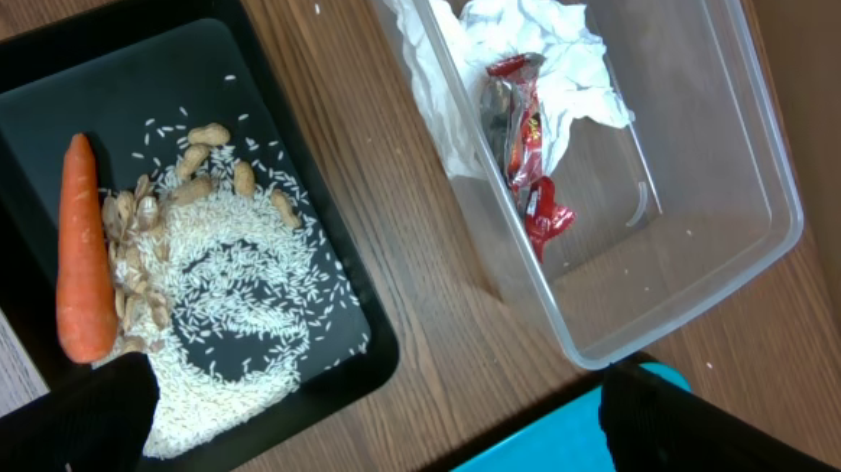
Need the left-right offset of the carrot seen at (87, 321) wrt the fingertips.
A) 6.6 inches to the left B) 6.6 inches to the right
A
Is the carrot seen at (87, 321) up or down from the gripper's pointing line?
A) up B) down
B
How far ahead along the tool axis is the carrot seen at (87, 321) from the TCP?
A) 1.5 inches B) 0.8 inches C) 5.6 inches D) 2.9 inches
C
